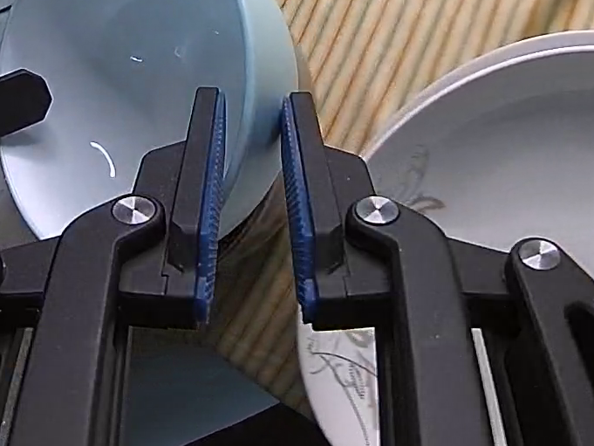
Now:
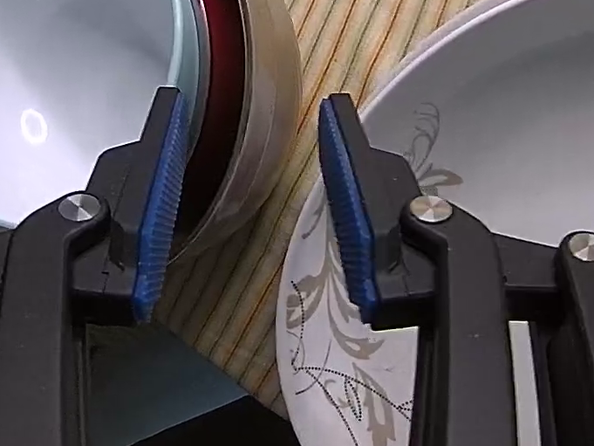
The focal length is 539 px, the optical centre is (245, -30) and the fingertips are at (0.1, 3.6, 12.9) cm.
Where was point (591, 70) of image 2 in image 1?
[550, 124]
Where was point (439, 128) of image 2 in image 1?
[427, 165]
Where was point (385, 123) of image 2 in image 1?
[384, 162]
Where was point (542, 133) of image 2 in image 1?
[511, 174]
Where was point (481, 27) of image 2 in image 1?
[463, 87]
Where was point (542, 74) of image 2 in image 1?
[509, 126]
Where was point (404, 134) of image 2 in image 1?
[399, 170]
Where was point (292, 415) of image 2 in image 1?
[319, 420]
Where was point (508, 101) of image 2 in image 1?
[482, 147]
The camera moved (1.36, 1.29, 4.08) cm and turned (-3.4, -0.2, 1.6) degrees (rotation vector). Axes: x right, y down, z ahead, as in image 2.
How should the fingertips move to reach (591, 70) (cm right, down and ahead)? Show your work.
In image 1: (550, 124)
Lens distortion: noticeable, but triangulation still works here
Without the rotation = (550, 124) rotated by (3.4, 0.2, -1.6) degrees = (552, 82)
Disparity in x = 552 − 591 = -39 px
Pixels from centre = 552 − 245 = 307 px
Depth = (focal length × move right − pixels from centre × move ahead) / disparity = (539 × 1.36 − 307 × 4.08) / (-39) = (733.04 − 1252.56) / (-39) = -519.52 / (-39) = 13.3 cm
Right of the camera ≈ 10.2 cm
Down from the camera ≈ 2.9 cm
From the fingertips = (right, down, depth) − fingertips = (10.2, 2.9, 13.3) − (0.1, 3.6, 12.9) = (10.1, -0.7, 0.4) cm
If I closed now, would that point be between the fingertips? no
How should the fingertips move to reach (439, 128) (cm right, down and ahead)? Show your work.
In image 1: (427, 165)
Lens distortion: too large to triangulate
Estimated depth ≈ 14.0 cm
Right of the camera ≈ 5.4 cm
Down from the camera ≈ 4.4 cm
From the fingertips = (right, down, depth) − fingertips = (5.4, 4.4, 14.0) − (0.1, 3.6, 12.9) = (5.3, 0.8, 1.1) cm
If I closed now, would that point be between the fingertips? no
